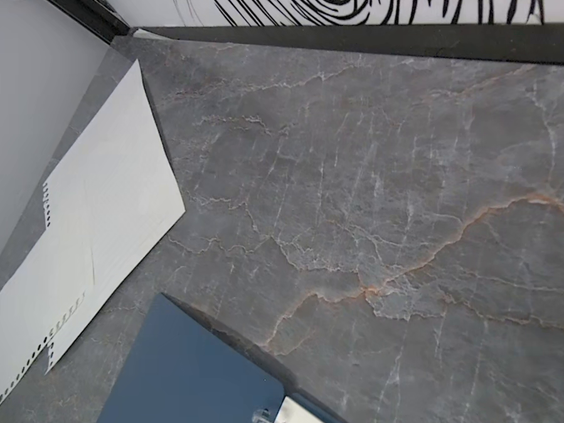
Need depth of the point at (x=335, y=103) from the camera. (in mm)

Somewhere near 257 millimetres.

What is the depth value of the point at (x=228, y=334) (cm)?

I'd say 24.6 centimetres.

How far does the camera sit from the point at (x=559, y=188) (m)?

Somewhere near 0.142 metres.

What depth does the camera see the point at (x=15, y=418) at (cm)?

Estimated at 39.1 centimetres.

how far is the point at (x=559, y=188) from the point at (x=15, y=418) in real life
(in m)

About 0.437 metres, straight-line.

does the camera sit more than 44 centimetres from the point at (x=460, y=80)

nope

